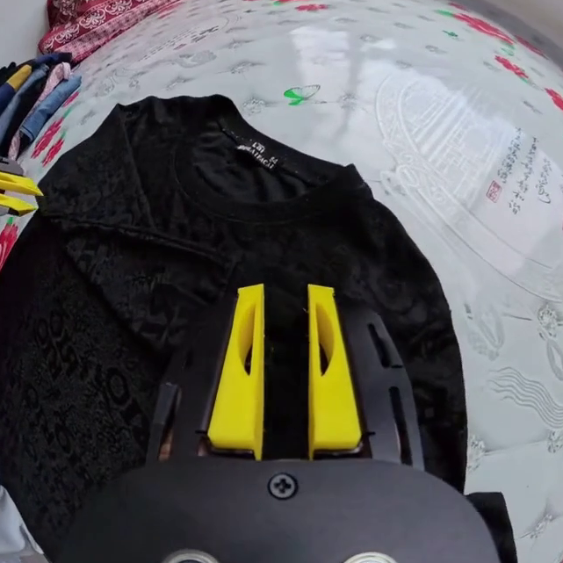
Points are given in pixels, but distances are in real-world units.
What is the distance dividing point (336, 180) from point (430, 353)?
129 mm

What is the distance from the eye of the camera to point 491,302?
0.140 meters

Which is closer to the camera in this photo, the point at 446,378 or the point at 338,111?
the point at 446,378

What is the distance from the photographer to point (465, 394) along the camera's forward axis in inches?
4.99

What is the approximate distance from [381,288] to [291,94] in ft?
0.737

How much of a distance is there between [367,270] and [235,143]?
162 mm

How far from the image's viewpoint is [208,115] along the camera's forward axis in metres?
0.221

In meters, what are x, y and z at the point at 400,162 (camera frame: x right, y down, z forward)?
(0.099, -0.099, 0.181)

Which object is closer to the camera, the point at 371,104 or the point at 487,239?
the point at 487,239

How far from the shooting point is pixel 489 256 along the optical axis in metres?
0.149

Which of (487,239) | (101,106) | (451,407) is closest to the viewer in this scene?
(451,407)

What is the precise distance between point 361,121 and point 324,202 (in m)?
0.111

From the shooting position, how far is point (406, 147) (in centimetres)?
18.5

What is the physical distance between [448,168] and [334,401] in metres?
0.214

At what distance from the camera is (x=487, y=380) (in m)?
0.126

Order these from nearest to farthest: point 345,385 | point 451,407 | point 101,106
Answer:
point 345,385
point 451,407
point 101,106

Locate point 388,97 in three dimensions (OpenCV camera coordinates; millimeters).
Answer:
(112, -193, 207)

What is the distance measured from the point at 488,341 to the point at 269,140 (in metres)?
0.235

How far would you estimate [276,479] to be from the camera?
0.143 feet

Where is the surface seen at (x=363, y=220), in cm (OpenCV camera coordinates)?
(5.3, -4.0, 15.4)

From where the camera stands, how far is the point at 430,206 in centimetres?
16.7

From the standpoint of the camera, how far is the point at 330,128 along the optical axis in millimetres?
201

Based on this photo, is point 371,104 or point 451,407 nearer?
point 451,407
